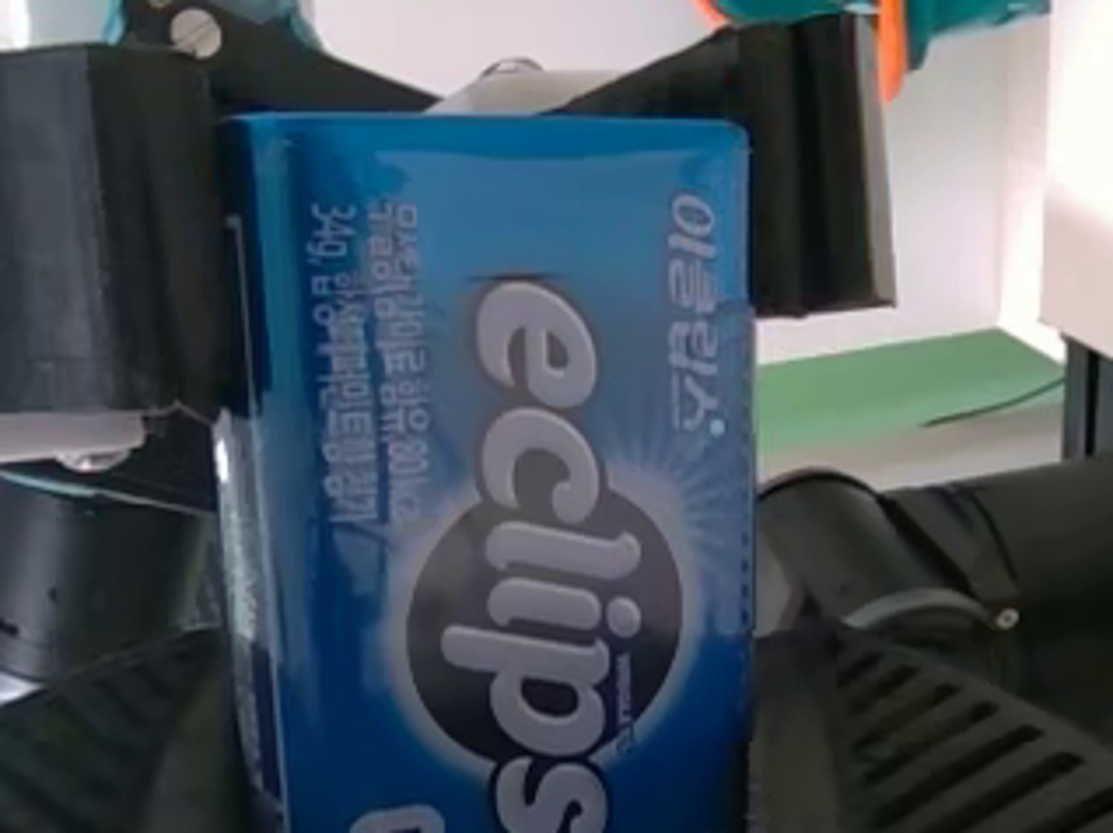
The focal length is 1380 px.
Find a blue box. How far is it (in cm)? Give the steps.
Pixel: (491, 432)
Endpoints: (243, 644), (747, 644)
Apparent size = 747 - 243 = 504 px
Actual size ≈ 3.6 cm
Distance from the camera = focal length · actual size / apparent size = 1380 · 3.6 / 504 = 9.9 cm
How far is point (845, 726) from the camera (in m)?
0.10
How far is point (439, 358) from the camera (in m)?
0.09
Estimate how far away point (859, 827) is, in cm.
8.9
